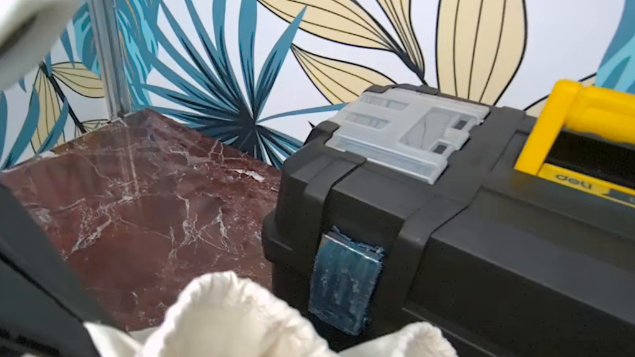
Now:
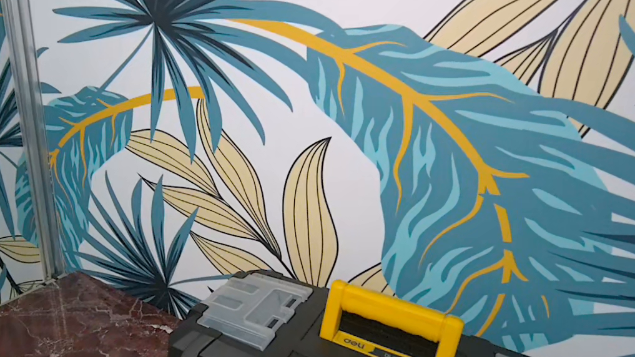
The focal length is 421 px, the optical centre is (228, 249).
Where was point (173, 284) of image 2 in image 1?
[263, 120]
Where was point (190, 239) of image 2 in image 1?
[291, 55]
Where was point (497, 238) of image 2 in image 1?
out of view
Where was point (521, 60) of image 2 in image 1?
out of view
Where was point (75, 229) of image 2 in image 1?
[142, 54]
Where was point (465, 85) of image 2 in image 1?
out of view
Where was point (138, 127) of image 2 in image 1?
out of view
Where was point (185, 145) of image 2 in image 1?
out of view
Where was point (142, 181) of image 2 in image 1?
out of view
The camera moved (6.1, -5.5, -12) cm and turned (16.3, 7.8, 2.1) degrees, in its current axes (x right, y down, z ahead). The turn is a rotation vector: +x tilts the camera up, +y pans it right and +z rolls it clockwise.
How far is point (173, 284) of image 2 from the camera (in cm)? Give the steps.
In image 1: (263, 120)
Lens distortion: small, but non-square pixels can throw off triangulation
Depth by eye ≈ 75.8 cm
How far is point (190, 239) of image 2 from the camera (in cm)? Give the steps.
In image 1: (291, 55)
Lens distortion: small, but non-square pixels can throw off triangulation
Depth by eye ≈ 70.3 cm
